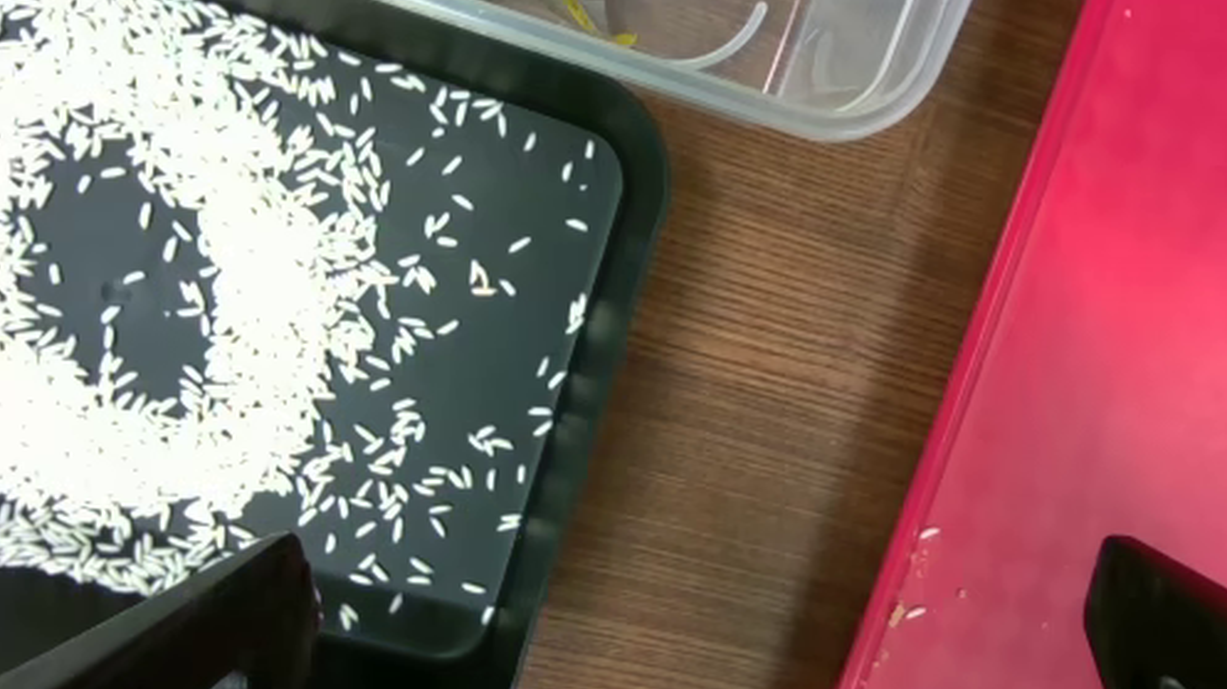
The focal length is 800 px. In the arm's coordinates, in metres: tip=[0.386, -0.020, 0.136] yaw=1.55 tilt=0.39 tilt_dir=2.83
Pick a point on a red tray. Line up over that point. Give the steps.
Red tray: at (1218, 401)
Spot straight below the gripper: (647, 365)
Gap right in the image ≈ 0.187 m
Gap up in the image ≈ -0.014 m
Image right, in the arm's axes = (cos(yaw), sin(yaw)) = (cos(1.55), sin(1.55)) = (0.021, 1.000)
Image up, in the arm's axes = (-sin(yaw), cos(yaw)) = (-1.000, 0.021)
Move = gap right × image right + gap up × image up = 0.187 × (0.021, 1.000) + (-0.014) × (-1.000, 0.021) = (0.018, 0.187) m
Target = tip + move = (0.386, -0.020) + (0.018, 0.187) = (0.404, 0.167) m
Length of the move = √(0.018² + 0.187²) = 0.188 m
Lined up already (within 0.02 m)? 0.188 ≥ 0.02, so no
